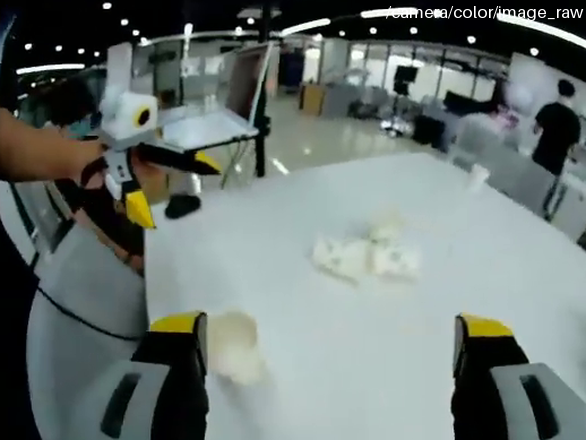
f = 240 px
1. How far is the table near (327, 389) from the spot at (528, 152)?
3274 mm
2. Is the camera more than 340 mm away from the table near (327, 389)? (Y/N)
N
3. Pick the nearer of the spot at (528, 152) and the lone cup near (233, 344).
the lone cup near (233, 344)
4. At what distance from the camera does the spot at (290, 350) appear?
294 mm
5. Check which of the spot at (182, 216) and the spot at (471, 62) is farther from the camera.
the spot at (471, 62)
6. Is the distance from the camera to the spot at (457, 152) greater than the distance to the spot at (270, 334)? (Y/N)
Y
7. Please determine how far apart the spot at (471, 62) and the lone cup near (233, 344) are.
5661 mm
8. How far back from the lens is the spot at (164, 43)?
3826 mm
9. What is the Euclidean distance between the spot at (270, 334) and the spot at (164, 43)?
6259 mm
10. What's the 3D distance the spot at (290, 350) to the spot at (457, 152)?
2142 mm
